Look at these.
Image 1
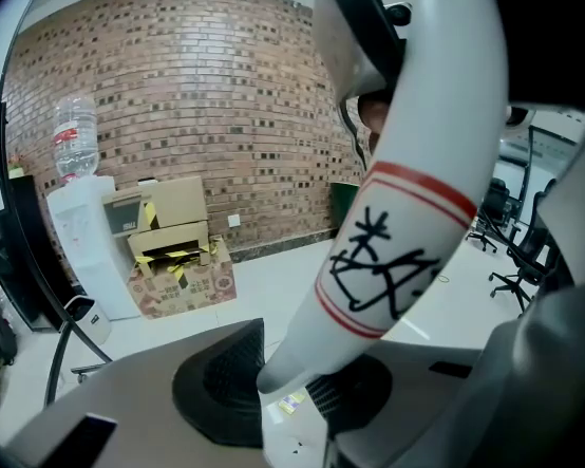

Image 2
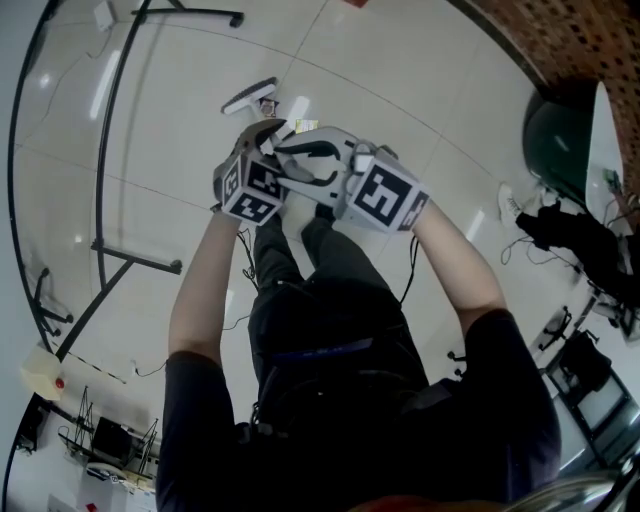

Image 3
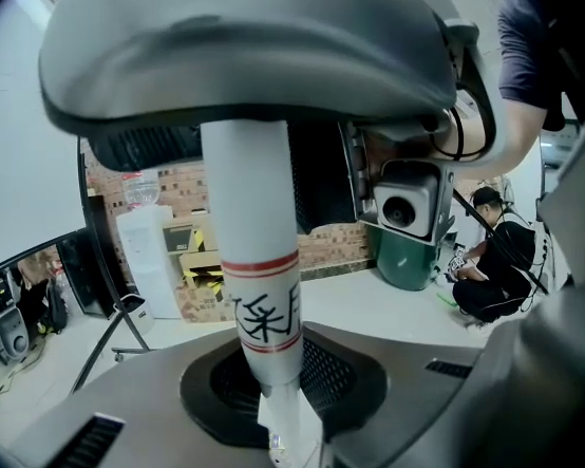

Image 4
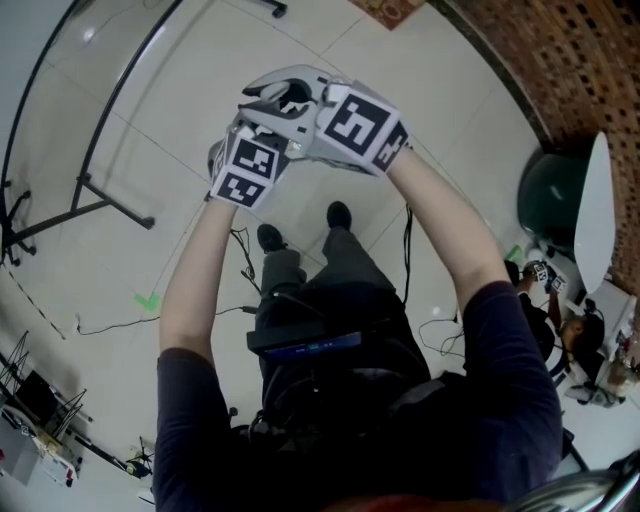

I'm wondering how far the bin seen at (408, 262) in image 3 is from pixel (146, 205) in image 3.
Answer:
199.1 cm.
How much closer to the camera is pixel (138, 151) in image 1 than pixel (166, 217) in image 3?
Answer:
24.6 cm.
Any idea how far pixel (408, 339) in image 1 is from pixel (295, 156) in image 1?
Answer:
149.3 cm.
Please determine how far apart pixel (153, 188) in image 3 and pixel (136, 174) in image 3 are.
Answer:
14.9 cm.
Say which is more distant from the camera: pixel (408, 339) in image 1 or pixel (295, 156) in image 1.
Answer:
Pixel (295, 156) in image 1.
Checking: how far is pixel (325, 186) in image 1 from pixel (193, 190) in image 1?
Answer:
122.1 cm.
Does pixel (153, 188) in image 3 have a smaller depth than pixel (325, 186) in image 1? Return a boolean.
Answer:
True
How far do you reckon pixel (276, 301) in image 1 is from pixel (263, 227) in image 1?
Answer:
63.7 cm.
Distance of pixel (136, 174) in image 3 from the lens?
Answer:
68.6 cm.
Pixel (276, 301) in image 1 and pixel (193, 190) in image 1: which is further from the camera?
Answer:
Pixel (276, 301) in image 1.
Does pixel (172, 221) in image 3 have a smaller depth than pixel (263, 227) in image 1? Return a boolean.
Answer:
True
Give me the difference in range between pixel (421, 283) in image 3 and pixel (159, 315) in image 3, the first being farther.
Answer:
33.3 cm.
